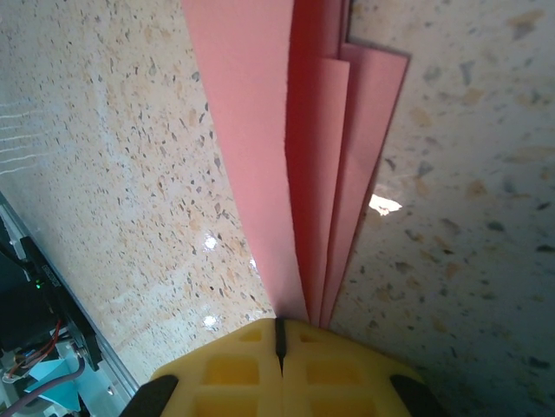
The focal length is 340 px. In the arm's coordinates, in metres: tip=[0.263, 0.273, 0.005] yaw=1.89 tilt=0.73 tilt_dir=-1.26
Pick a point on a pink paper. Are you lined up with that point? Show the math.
Pink paper: pixel (376, 69)
Spot straight below the gripper: (288, 333)
Error right in the picture ~ 0.019 m
Error up in the picture ~ 0.068 m
Picture right, in the arm's axes = (cos(yaw), sin(yaw)) = (cos(1.89), sin(1.89)) = (-0.314, 0.949)
Picture up, in the arm's axes = (-sin(yaw), cos(yaw)) = (-0.949, -0.314)
Move = error right * picture right + error up * picture up = 0.019 * (-0.314, 0.949) + 0.068 * (-0.949, -0.314) = (-0.070, -0.003) m
Goal = tip + move = (0.263, 0.273) + (-0.070, -0.003) = (0.193, 0.270) m
Length of the move = sqrt((-0.070)**2 + (-0.003)**2) = 0.070 m
Lined up (within 0.02 m)? 0.070 >= 0.02, so no
